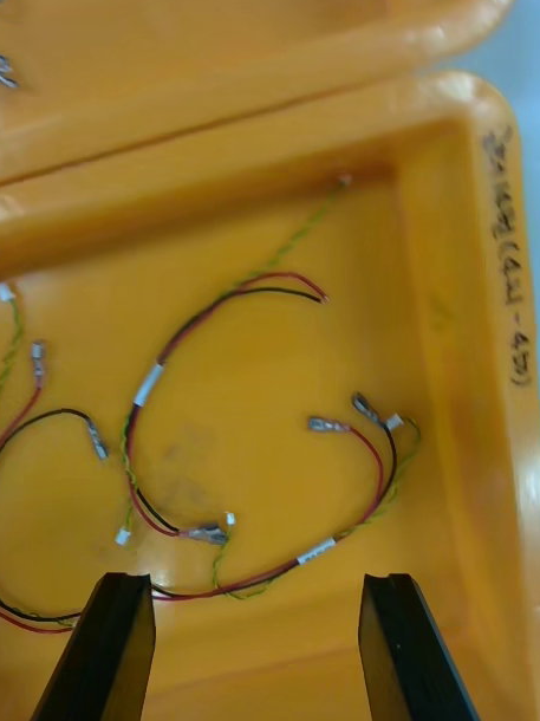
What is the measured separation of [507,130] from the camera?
0.15m

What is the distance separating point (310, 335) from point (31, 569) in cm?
20.2

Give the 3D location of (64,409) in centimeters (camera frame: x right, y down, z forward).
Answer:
(-10.4, 2.5, 23.2)

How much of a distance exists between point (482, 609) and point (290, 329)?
0.19m

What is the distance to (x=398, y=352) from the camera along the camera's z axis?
0.23 meters

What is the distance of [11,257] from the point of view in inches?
7.92

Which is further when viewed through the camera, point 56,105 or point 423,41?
point 56,105

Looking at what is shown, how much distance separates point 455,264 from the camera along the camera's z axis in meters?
0.18

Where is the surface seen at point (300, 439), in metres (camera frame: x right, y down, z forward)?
(0.016, 0.041, 0.244)

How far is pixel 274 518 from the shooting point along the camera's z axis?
0.26 metres

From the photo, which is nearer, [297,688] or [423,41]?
[423,41]

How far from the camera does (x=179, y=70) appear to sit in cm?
19.4

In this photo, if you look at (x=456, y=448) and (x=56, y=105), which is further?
(x=456, y=448)

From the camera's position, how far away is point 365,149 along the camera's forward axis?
0.17 metres

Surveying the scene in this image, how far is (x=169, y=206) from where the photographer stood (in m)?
0.19

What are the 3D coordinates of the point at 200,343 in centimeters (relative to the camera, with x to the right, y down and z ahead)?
(-3.4, -0.8, 22.7)

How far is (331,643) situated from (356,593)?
39 mm

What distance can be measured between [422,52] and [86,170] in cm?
10.9

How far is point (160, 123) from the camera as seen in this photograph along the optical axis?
0.14m

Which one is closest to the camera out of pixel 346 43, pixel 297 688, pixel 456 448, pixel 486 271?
pixel 346 43

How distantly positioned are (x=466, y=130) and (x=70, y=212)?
0.13 m

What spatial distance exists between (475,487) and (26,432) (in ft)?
0.73

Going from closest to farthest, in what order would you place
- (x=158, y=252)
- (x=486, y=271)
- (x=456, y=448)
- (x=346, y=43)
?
(x=346, y=43), (x=486, y=271), (x=158, y=252), (x=456, y=448)
